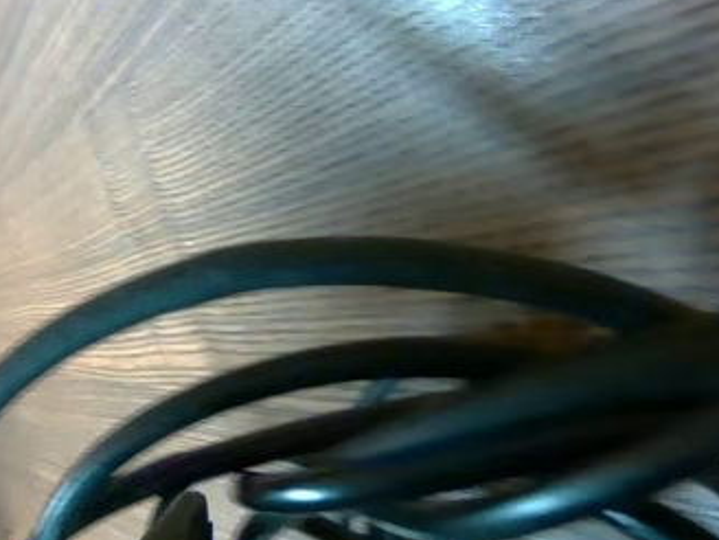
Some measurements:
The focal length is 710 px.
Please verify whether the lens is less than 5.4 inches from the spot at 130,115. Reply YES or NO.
NO

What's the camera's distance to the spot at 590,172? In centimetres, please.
10.5 centimetres

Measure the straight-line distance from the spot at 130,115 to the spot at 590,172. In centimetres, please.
15.2 centimetres

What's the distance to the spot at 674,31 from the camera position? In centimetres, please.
9.1 centimetres

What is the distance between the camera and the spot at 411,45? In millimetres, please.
123 millimetres

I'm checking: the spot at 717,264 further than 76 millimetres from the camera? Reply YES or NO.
YES

